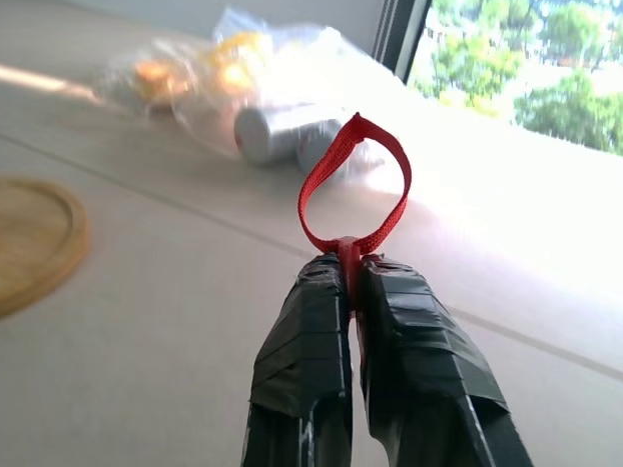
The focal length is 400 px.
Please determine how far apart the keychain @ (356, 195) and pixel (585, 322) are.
approximately 0.203 m
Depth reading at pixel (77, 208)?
approximately 0.273 m
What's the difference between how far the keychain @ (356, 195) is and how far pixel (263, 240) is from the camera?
approximately 0.074 m
